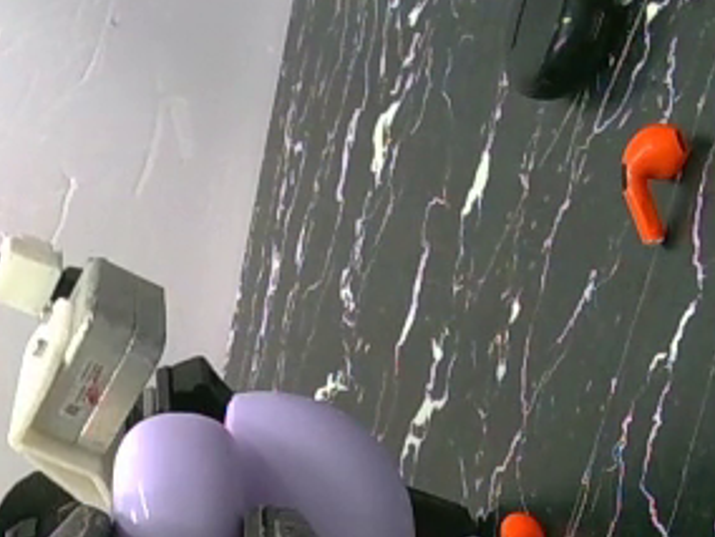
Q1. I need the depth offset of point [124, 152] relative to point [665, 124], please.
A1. The distance from the camera to point [124, 152] exceeds that to point [665, 124] by 475 mm.

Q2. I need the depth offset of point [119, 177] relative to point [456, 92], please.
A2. The distance from the camera to point [119, 177] exceeds that to point [456, 92] by 319 mm.

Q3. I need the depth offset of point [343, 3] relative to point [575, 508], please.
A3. The distance from the camera to point [343, 3] exceeds that to point [575, 508] by 327 mm.

